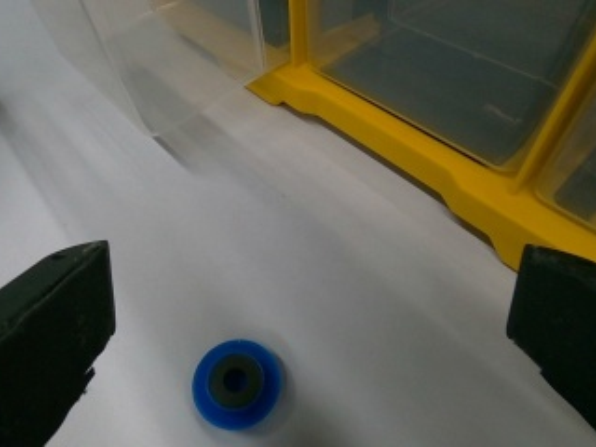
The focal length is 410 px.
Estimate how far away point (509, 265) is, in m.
0.157
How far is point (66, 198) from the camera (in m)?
0.205
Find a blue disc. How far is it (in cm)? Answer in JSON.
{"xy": [239, 377], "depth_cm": 13.7}
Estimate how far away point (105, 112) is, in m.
0.247
